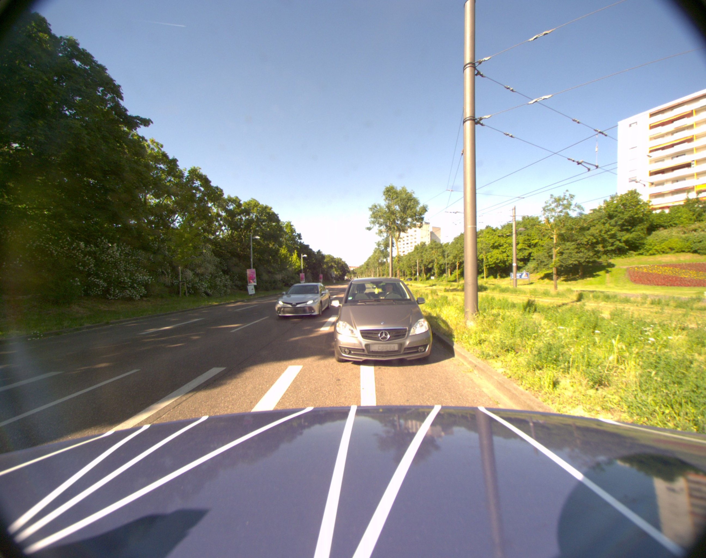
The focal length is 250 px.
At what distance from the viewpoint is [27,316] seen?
10.1m

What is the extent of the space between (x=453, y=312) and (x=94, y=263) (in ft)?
62.8

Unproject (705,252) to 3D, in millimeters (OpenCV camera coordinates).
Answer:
(43220, -3528, 30504)

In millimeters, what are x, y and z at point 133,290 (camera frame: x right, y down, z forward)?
(-13284, 546, 14941)

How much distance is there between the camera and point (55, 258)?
1263 centimetres

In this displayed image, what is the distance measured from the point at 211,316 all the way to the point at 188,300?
24.4ft

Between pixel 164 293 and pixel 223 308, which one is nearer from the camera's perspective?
pixel 223 308

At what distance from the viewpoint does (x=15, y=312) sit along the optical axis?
33.2ft

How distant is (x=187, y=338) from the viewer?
781 cm

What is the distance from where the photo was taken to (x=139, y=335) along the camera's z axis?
8.48 meters

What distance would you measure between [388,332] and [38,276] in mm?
17099

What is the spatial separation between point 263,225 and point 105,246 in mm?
14450

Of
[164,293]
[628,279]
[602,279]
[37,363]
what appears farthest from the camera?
[602,279]

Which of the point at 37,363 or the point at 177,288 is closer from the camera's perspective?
the point at 37,363

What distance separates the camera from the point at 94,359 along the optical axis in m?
5.85

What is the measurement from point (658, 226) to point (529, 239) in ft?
50.9

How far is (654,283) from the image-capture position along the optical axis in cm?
2730

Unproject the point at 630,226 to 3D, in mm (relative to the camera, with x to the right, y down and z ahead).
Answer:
(38688, -7676, 34719)

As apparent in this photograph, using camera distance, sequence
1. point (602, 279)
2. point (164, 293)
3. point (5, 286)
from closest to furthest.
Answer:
point (5, 286), point (164, 293), point (602, 279)

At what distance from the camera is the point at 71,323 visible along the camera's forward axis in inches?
397

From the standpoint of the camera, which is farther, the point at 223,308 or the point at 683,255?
the point at 683,255

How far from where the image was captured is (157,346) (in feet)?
22.3

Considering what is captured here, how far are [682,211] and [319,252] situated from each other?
205 ft
